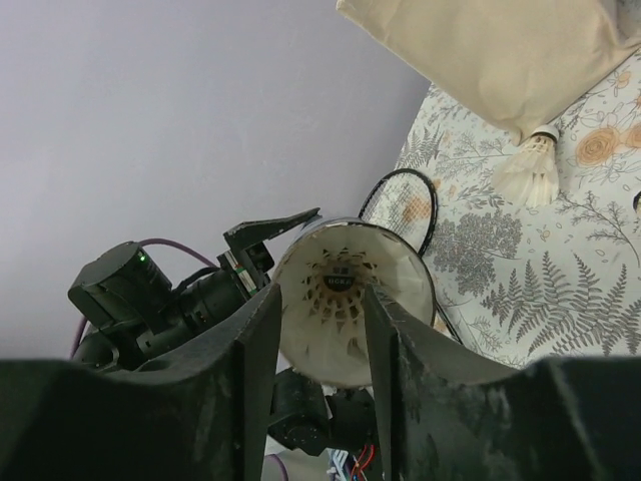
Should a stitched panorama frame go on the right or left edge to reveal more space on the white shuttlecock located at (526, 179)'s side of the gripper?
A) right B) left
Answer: A) right
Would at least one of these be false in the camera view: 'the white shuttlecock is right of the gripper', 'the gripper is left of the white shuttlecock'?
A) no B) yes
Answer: A) no
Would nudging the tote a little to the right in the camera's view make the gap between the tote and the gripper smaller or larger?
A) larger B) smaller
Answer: A) larger
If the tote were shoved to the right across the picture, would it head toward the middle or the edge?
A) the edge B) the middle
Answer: A) the edge
